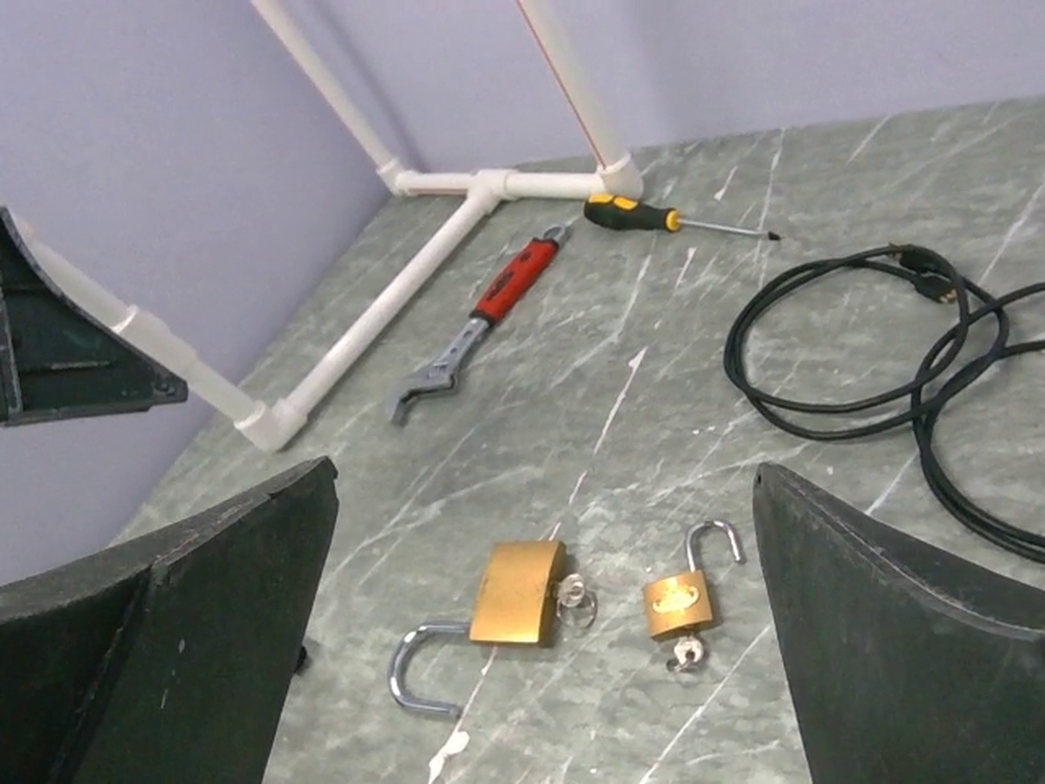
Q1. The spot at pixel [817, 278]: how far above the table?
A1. 0.0 centimetres.

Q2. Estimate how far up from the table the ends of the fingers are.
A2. 26.1 centimetres.

